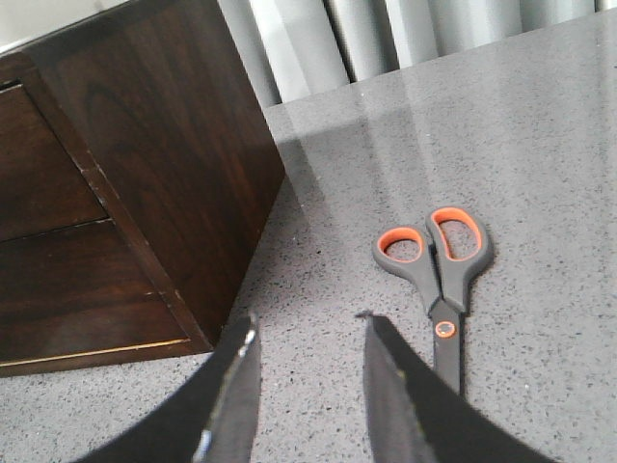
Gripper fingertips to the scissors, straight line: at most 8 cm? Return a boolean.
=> false
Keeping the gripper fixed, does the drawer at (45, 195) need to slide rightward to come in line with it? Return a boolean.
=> true
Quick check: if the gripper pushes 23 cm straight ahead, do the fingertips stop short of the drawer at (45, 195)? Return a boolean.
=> false
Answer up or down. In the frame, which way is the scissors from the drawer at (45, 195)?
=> down
